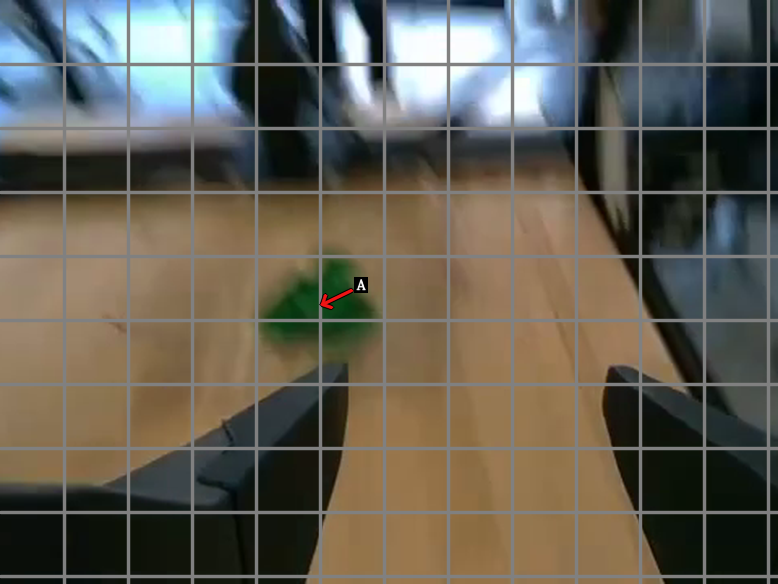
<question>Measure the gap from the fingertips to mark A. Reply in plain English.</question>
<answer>Mark A is 39.4cm away.</answer>
